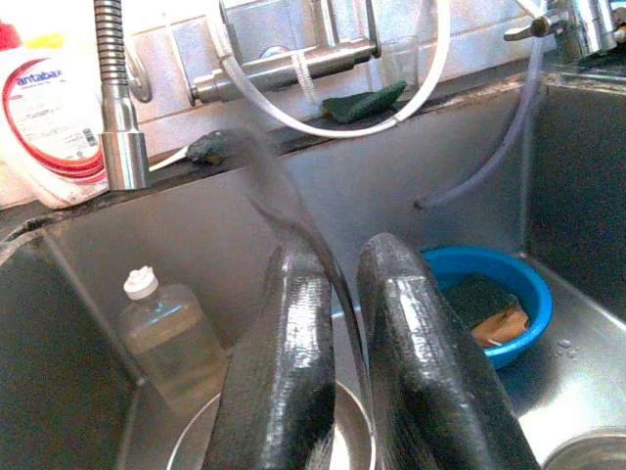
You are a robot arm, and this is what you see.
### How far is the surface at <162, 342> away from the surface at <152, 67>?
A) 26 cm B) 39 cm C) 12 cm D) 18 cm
A

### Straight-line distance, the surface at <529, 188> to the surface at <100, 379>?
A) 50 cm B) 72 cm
A

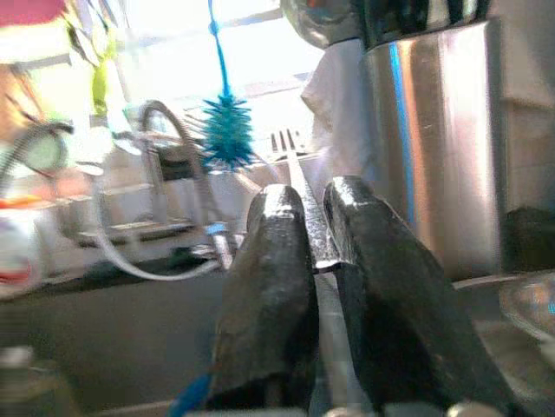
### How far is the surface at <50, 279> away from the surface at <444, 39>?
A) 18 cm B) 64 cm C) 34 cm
B

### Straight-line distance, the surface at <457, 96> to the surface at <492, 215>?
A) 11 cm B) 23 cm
A

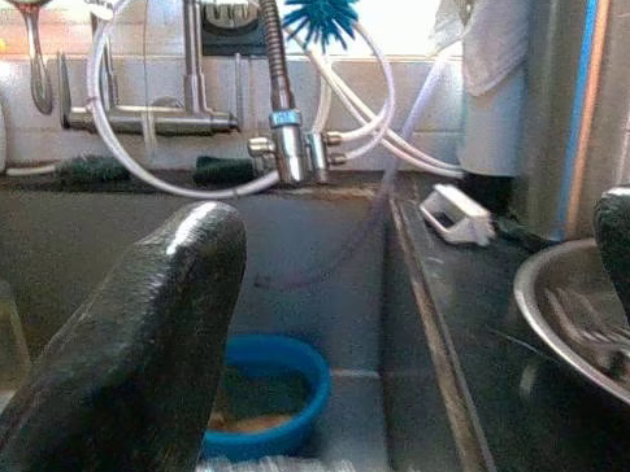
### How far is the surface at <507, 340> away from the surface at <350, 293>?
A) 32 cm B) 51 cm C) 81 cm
A

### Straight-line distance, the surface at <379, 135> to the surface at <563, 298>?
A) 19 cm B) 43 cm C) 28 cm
A

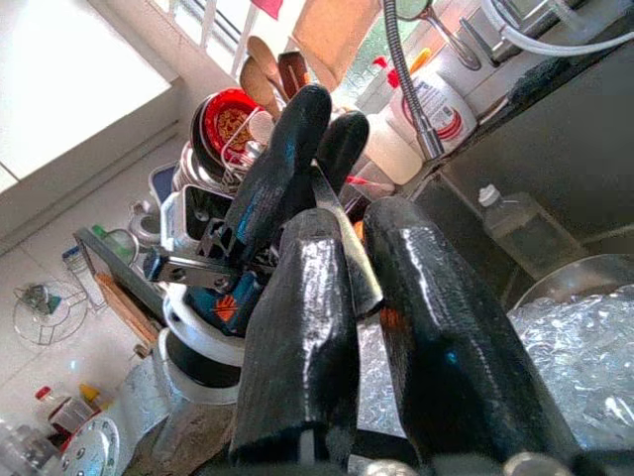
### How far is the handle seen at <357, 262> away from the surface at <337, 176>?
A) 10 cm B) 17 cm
A

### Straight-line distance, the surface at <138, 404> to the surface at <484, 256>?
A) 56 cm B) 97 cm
A

